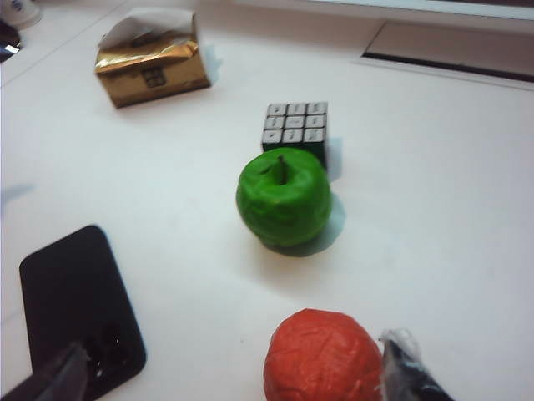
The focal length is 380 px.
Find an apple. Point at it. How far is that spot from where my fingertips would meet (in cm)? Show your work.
Where the fingertips would meet: pixel (236, 347), depth: about 9.6 cm
Apple: pixel (284, 198), depth: about 28.0 cm
Forward = object depth - fingertip depth = 28.0 - 9.6 = 18.4 cm
Right of the fingertips: about 1.9 cm
Down from the fingertips: about -3.8 cm
Total distance = sqrt(forward^2 + right^2 + down^2) = sqrt(18.4^2 + 1.9^2 + (-3.8)^2) = 18.9 cm
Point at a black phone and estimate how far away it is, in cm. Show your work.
Location: (77, 302)
Edge pixels: (27, 334), (128, 300)
Apparent span = sqrt((128 - 27)^2 + (334 - 300)^2) = 107 px
Real span: about 8.3 cm
Distance from the camera = focal length * real span / apparent span = 380 * 8.3 / 107 = 29.5 cm
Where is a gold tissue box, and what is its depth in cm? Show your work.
Location: (148, 68)
Edge pixels: (98, 77), (199, 52)
Apparent span = sqrt((199 - 98)^2 + (77 - 52)^2) = 104 px
Real span: about 13.0 cm
Distance from the camera = focal length * real span / apparent span = 380 * 13.0 / 104 = 47.5 cm
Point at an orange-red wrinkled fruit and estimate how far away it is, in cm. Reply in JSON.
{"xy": [323, 358], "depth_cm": 20.3}
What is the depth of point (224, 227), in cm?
35.8
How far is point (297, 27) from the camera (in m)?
0.578
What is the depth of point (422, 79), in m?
0.449
